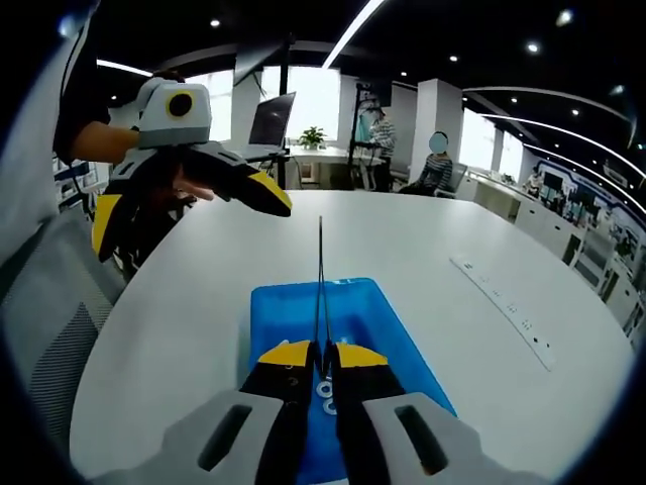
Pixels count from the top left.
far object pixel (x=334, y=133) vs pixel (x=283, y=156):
Pixel (x=334, y=133)
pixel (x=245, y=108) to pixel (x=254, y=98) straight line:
0.27 metres
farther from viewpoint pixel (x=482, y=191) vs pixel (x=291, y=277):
Pixel (x=482, y=191)
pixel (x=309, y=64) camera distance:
3.03 metres
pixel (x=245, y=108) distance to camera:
3.39 metres
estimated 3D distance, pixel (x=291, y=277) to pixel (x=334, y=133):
4.28 metres
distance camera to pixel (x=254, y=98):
3.32 metres
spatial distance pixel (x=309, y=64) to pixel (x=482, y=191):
3.83 metres
